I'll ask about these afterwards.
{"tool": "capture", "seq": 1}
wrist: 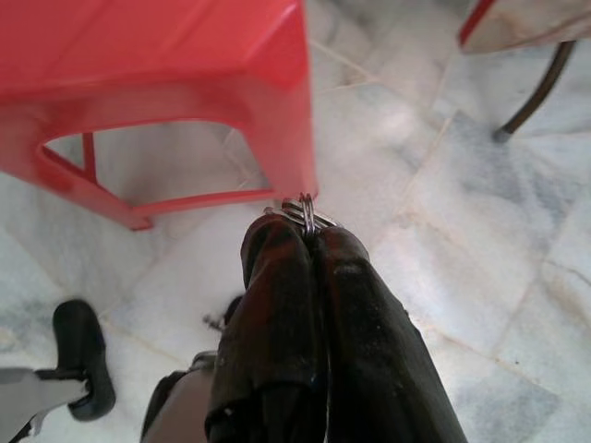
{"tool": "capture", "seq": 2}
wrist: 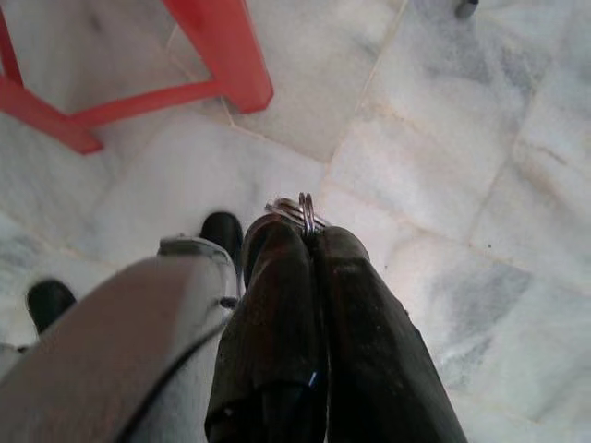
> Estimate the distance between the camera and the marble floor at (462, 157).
25.5 inches.
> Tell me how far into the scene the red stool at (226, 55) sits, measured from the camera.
16.0 inches.
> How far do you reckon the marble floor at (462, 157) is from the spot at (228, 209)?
16.3 inches.
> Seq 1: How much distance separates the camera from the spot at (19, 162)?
11.3 inches.
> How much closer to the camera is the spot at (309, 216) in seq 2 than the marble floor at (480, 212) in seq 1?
22.3 inches.
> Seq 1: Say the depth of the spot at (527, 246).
26.2 inches.
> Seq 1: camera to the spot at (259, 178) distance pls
25.3 inches.
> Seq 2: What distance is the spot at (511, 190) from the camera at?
25.9 inches.
